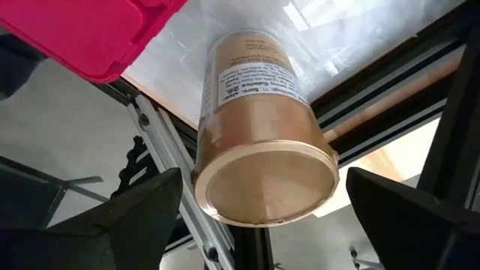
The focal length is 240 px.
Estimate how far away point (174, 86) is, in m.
0.192
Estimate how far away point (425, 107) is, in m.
0.202
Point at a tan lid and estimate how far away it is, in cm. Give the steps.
Location: (268, 180)
Opposite edges: (197, 198), (336, 169)
Apparent span = sqrt((336 - 197)^2 + (198 - 169)^2) = 142 px
Actual span: about 6.0 cm
Distance = focal length * actual span / apparent span = 240 * 6.0 / 142 = 10.1 cm
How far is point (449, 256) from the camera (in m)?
0.060
